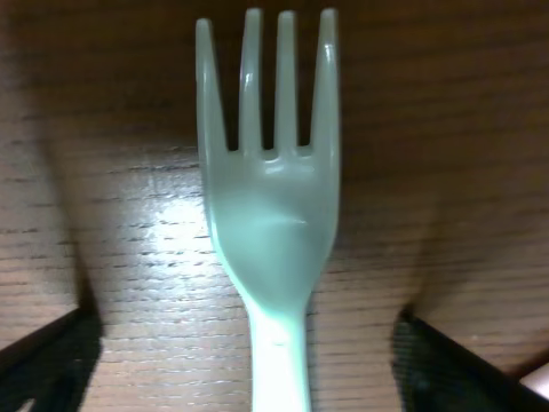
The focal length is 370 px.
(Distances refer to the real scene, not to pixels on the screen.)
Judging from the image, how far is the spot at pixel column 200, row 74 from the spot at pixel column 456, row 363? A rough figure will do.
7 cm
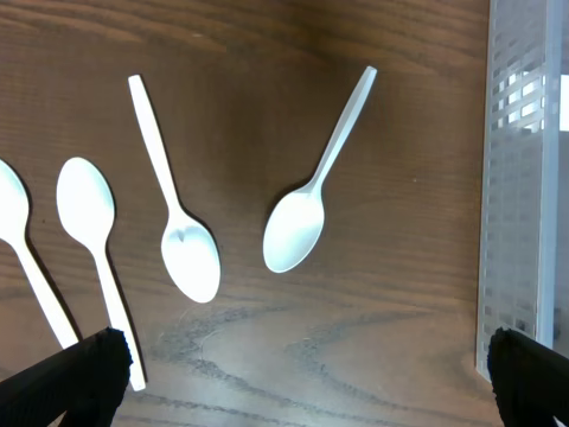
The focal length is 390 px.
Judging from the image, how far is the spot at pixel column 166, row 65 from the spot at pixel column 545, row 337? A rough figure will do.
30 cm
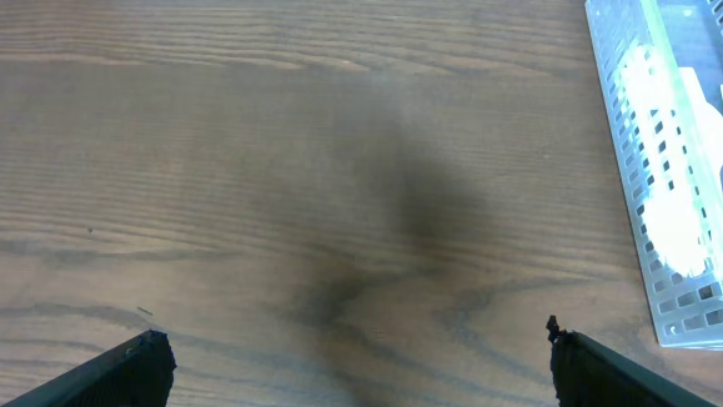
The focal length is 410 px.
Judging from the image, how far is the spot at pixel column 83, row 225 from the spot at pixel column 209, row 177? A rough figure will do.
11 cm
